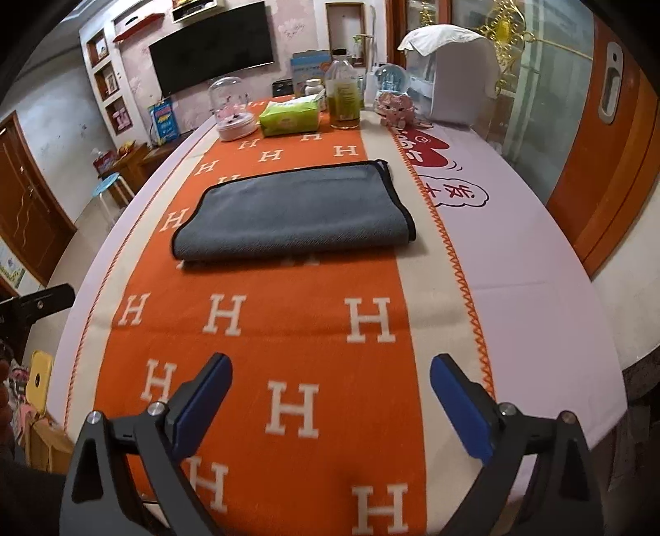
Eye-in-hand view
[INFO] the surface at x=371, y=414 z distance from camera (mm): 185
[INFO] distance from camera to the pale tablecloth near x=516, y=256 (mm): 269
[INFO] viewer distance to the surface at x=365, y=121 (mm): 538
